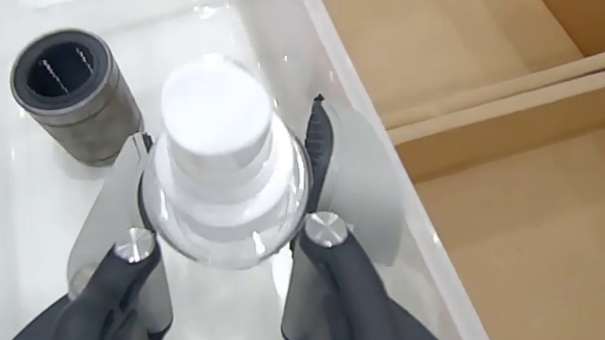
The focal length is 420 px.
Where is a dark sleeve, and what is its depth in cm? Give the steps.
Pixel: (75, 104)
Edges: (44, 128), (114, 59)
Apparent size = √((114 − 44)² + (128 − 59)²) = 98 px
True size ≈ 4.9 cm
Depth = focal length × true size ÷ apparent size = 420 × 4.9 ÷ 98 = 21.0 cm
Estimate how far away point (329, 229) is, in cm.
8.9
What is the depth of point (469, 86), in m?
0.27
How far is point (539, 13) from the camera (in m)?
0.30
